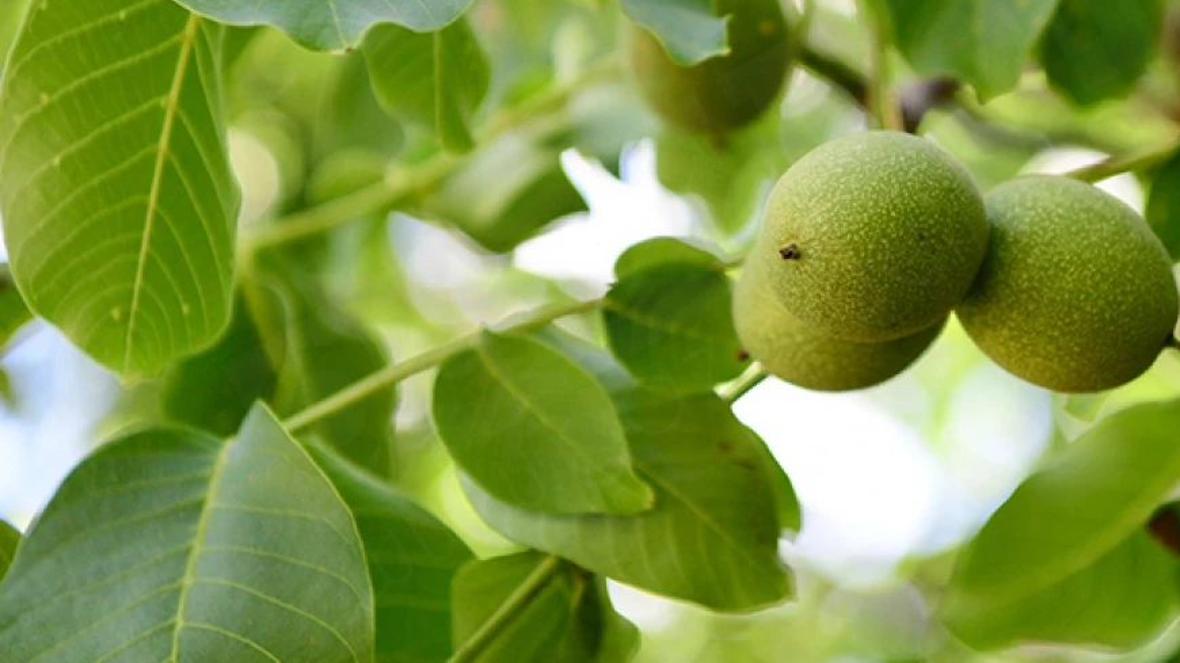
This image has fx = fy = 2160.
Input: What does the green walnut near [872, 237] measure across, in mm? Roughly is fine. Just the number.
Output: 41
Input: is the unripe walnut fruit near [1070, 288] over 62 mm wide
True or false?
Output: false
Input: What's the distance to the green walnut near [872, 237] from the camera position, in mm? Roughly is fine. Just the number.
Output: 389
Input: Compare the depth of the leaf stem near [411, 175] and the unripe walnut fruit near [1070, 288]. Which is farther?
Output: leaf stem
